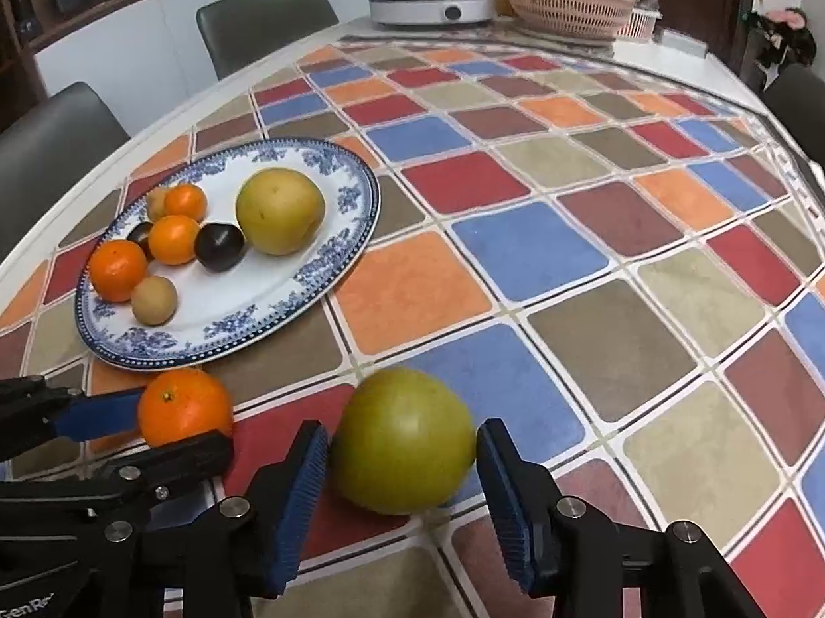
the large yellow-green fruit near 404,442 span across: 3.9 cm.
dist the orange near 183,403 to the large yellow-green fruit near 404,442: 9.0 cm.
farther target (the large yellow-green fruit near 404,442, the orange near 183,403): The orange.
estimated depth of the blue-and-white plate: 20.0 cm.
